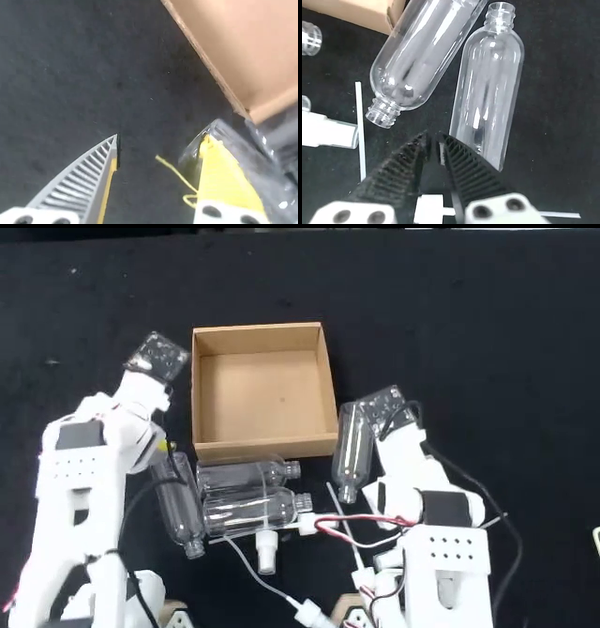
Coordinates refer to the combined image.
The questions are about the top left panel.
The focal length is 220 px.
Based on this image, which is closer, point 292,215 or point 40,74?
point 292,215

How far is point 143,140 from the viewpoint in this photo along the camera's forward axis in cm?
18.8

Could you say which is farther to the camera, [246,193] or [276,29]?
[276,29]

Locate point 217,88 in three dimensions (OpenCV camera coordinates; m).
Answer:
(0.053, -0.018, 0.171)

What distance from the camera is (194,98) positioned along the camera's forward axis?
176 mm

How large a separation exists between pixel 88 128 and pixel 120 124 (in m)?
0.031

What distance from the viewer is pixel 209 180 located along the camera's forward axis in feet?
0.309

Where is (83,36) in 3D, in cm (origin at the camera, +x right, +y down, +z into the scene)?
(-6.0, -6.9, 20.0)

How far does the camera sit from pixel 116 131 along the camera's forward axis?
7.63 inches

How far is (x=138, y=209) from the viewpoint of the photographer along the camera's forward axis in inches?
7.56

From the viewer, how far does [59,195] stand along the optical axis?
83mm

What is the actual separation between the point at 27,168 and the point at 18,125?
0.143ft

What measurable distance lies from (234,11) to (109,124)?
0.134 m

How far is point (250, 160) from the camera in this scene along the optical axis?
0.533 ft

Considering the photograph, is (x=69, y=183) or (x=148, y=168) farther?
(x=148, y=168)

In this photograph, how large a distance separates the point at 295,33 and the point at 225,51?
0.155ft

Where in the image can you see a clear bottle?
(269, 155)

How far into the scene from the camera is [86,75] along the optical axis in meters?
0.200
